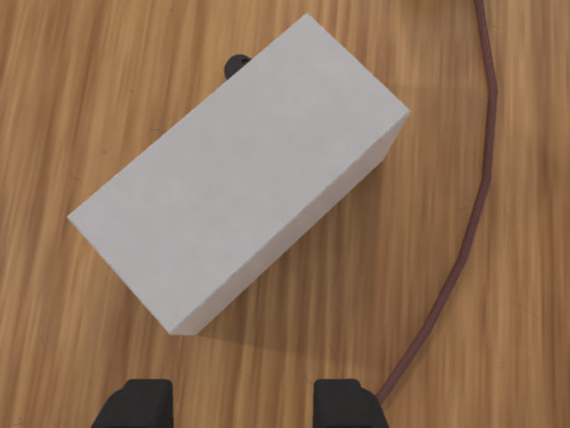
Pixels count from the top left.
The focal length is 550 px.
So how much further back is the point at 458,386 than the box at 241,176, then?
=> about 5.0 centimetres
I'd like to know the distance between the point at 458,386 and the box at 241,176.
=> about 16.0 centimetres
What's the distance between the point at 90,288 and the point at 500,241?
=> about 22.6 centimetres
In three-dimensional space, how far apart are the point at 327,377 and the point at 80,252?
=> about 14.9 centimetres
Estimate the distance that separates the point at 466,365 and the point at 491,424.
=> about 3.2 centimetres
